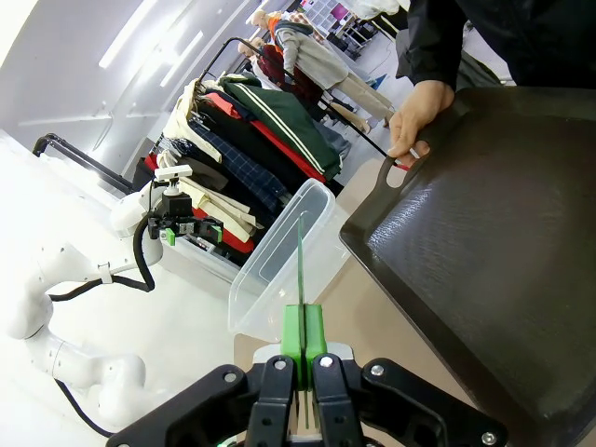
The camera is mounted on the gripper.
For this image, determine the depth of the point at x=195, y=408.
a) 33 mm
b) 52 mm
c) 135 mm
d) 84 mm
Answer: d
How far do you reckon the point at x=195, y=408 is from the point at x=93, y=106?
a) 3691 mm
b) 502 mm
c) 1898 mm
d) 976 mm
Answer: a
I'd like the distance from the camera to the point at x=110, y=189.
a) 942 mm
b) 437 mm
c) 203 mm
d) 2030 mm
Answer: d
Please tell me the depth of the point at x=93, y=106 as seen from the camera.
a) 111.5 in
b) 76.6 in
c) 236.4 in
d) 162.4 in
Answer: a
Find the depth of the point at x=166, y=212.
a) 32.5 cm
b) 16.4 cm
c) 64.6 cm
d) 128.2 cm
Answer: c
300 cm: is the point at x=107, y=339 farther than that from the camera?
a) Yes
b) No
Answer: b
